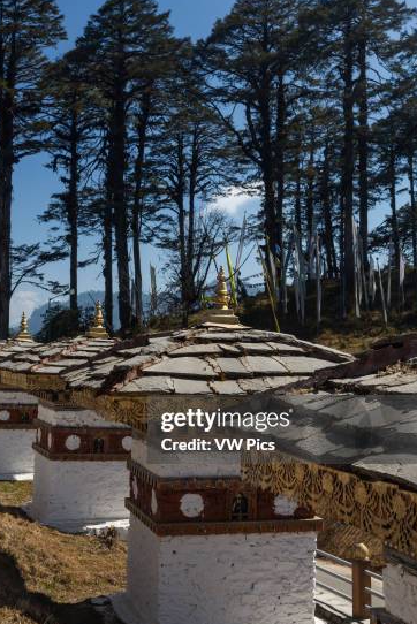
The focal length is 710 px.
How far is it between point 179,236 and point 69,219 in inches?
215

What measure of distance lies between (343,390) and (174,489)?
8.88 ft

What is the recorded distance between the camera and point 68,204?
34685 millimetres

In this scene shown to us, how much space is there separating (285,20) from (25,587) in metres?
31.5

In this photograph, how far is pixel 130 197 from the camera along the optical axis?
33.7 m

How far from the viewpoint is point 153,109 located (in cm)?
3435

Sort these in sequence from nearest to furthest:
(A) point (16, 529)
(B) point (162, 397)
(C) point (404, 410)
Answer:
(C) point (404, 410) < (B) point (162, 397) < (A) point (16, 529)

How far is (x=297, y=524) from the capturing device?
24.1 ft

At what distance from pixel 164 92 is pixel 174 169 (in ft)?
12.3

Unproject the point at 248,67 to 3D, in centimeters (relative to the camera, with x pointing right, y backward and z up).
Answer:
(185, -3293, 1138)

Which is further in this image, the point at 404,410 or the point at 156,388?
the point at 156,388

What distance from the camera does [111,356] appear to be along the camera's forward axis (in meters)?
9.77

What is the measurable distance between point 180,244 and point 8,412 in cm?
1941

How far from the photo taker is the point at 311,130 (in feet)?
111

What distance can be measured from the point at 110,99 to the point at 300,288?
42.7ft

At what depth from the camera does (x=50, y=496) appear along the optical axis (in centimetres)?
1235

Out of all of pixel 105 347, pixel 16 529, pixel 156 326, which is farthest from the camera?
pixel 156 326

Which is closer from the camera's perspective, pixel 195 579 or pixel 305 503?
pixel 305 503

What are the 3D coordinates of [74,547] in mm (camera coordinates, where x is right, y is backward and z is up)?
(-2091, -11011, -3671)

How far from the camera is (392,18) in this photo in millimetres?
31660

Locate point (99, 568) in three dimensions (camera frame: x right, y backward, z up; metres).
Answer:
(-1.54, -10.02, -3.63)

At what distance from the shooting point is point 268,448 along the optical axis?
525 centimetres
